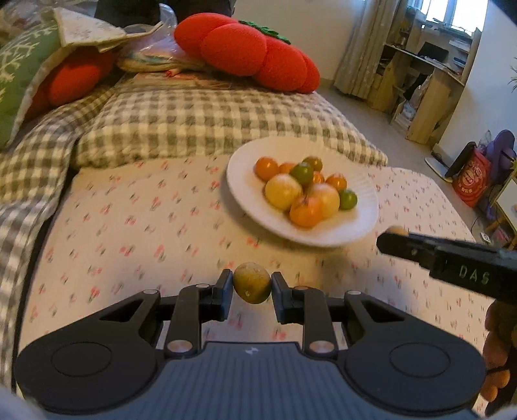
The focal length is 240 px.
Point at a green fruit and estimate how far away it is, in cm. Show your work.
Pixel: (347, 196)
Opposite edges: (348, 189), (348, 210)
Apparent span = 210 − 189 = 21 px
Actual span ≈ 2.7 cm
Depth = focal length × actual span / apparent span = 240 × 2.7 / 21 = 30.9 cm
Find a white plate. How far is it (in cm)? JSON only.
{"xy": [347, 226], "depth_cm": 28.3}
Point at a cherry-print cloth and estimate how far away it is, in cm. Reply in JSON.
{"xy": [162, 225], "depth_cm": 28.1}
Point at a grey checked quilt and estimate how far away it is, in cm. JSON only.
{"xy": [142, 123], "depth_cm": 32.4}
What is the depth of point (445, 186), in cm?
121.3
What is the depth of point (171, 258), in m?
0.255
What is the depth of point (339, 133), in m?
0.419
